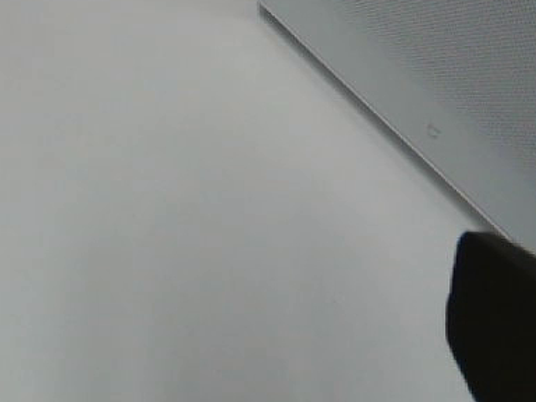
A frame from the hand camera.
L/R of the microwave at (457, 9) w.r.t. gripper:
Right
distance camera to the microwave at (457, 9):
369 mm
